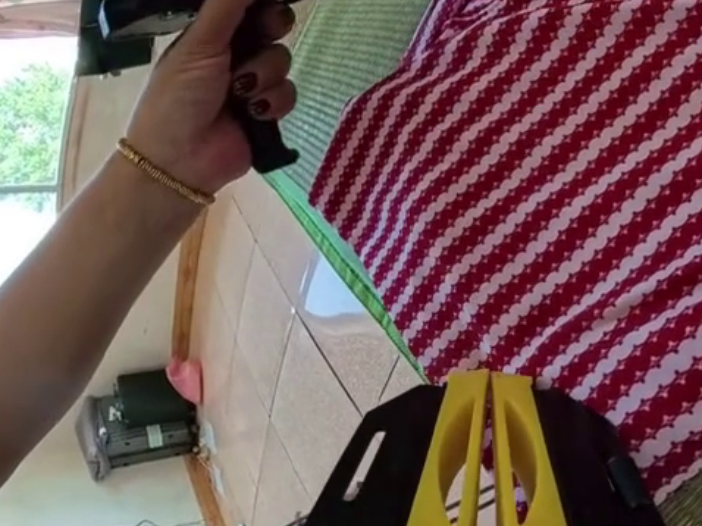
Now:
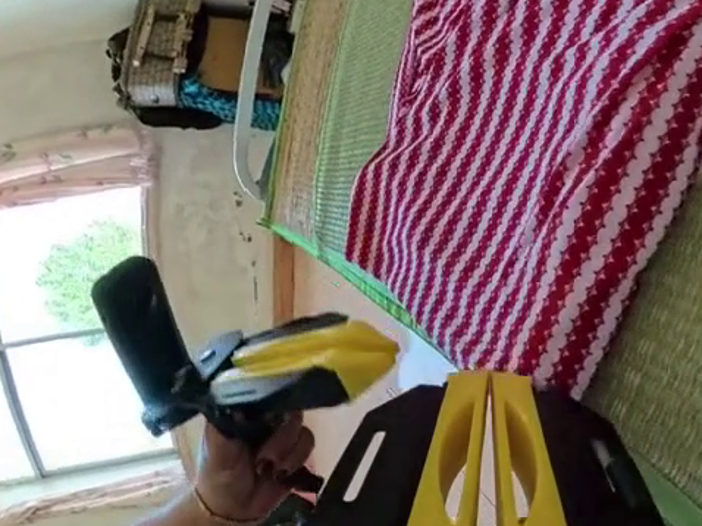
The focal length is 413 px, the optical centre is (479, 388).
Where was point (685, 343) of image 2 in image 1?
out of view
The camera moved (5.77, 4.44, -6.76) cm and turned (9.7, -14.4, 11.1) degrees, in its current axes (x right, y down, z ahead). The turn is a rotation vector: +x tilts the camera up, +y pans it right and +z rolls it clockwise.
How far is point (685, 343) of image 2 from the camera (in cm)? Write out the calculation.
Match in image 1: out of view, so can't triangulate
Depth ~ 14.7 cm
